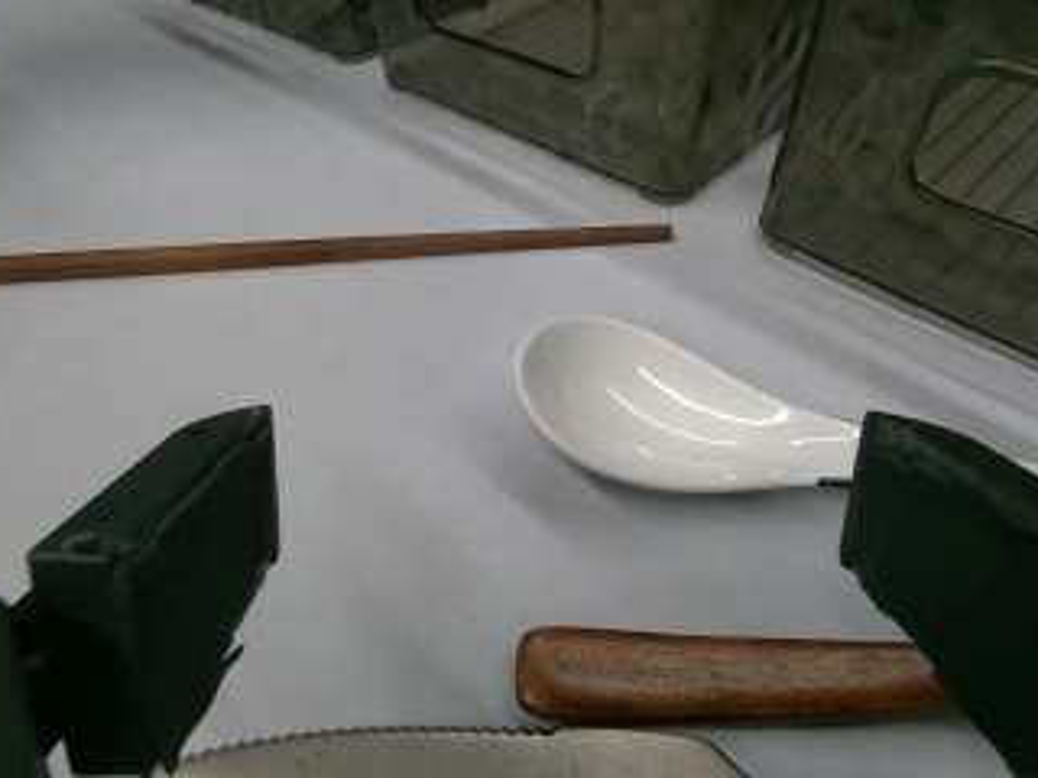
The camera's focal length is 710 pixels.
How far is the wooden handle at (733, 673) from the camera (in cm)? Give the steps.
Actual size ≈ 1.3 cm
Opposite edges: (733, 640), (733, 718)
Size in pixels = 718 − 640 = 78 px
Depth = focal length × actual size ÷ size in pixels = 710 × 1.3 ÷ 78 = 11.8 cm
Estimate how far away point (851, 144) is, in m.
0.171
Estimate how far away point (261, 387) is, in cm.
18.5
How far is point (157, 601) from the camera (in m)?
0.063
